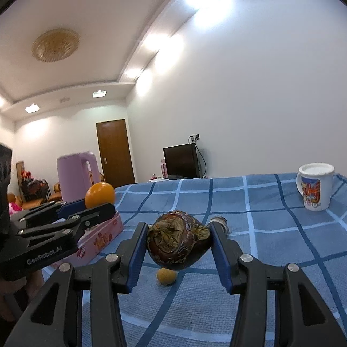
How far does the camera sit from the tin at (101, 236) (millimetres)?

299

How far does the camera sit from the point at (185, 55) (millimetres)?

1850

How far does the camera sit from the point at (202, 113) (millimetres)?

1875

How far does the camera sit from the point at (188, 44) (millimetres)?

1732

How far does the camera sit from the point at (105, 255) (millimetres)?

272

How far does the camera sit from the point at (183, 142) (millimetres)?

2361

